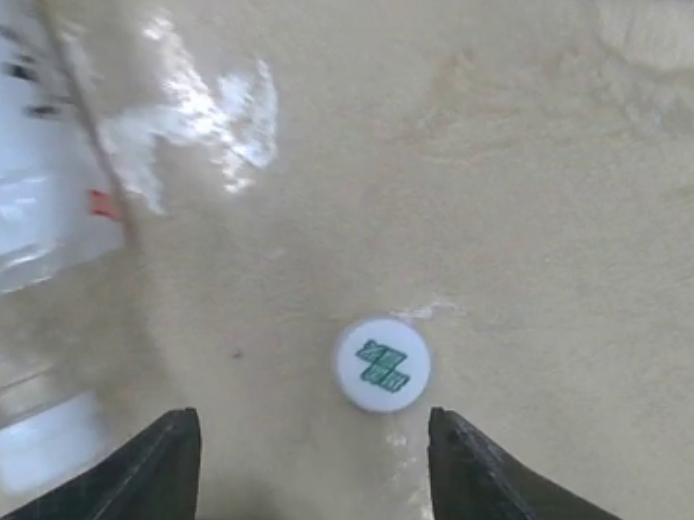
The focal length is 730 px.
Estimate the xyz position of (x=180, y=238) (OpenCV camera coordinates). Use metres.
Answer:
(-0.053, -0.007, 0.231)

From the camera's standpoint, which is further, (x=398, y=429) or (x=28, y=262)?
(x=398, y=429)

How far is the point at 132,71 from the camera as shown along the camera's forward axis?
0.23 m

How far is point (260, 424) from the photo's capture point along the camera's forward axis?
0.23m

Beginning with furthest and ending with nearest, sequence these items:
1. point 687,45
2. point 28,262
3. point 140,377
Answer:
point 687,45 → point 140,377 → point 28,262

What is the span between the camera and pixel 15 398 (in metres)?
0.18

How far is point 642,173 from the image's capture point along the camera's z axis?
24.5 cm

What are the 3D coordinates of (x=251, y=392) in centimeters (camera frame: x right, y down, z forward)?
(-3.1, 4.2, 23.0)

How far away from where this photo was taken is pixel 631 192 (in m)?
0.24

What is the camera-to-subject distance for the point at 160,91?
0.766 feet

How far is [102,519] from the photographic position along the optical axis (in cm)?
8.5

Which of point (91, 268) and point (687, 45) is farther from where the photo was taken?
point (687, 45)

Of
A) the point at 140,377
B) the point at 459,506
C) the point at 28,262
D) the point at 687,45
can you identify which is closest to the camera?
the point at 459,506

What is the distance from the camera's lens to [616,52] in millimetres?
247

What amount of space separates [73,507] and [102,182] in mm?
126

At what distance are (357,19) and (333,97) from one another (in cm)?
2.6

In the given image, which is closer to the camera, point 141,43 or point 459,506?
point 459,506

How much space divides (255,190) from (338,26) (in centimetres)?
5.8

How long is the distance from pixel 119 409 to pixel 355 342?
7.8 cm

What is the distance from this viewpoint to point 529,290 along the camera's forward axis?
0.785 feet

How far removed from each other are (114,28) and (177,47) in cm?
2.0

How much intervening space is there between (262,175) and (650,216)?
4.99 inches

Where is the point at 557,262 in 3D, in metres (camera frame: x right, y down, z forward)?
(0.068, 0.001, 0.241)
